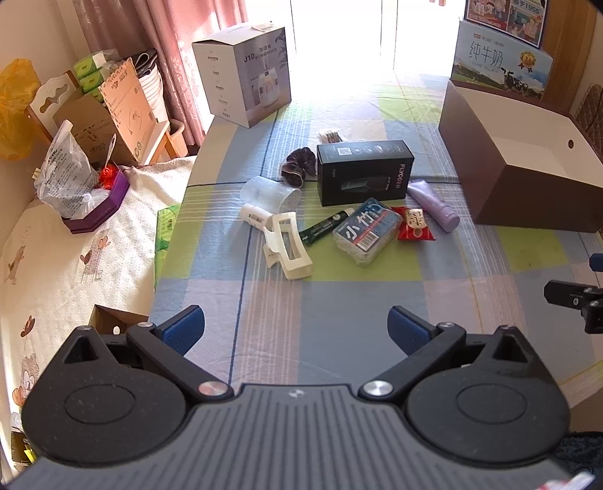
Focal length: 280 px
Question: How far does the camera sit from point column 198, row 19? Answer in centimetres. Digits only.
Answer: 108.0

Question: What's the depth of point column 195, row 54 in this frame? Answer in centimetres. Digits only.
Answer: 43.2

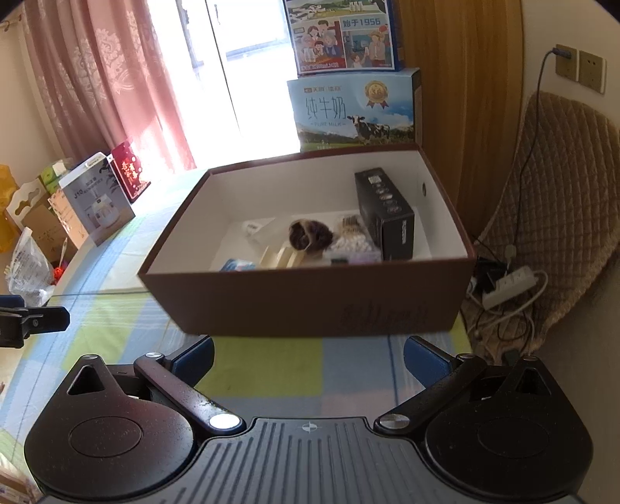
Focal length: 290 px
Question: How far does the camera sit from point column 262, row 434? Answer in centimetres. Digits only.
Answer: 5.3

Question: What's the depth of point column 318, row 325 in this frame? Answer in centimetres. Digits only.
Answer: 30.1

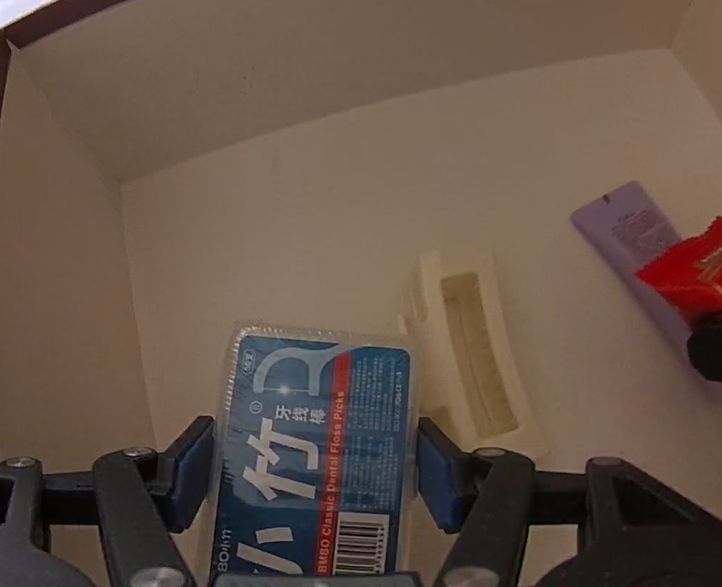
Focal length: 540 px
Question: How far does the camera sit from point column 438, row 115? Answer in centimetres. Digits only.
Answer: 25.3

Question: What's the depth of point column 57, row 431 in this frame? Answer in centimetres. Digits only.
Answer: 13.5

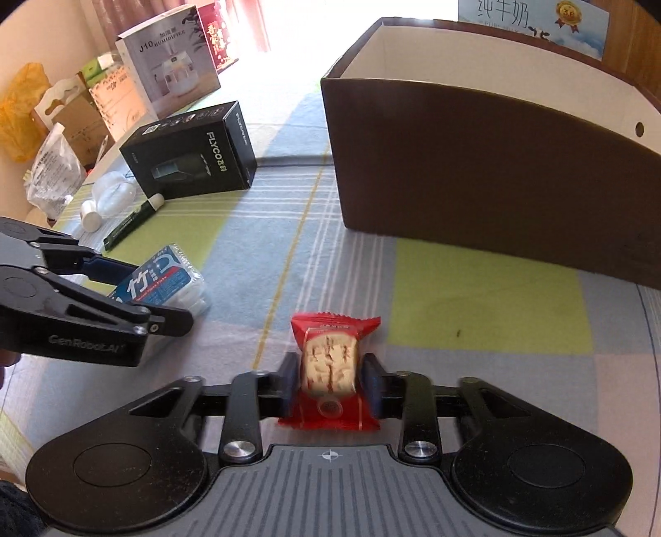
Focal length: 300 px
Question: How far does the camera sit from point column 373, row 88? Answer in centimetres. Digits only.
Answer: 12.7

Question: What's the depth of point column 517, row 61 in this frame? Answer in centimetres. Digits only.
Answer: 23.1

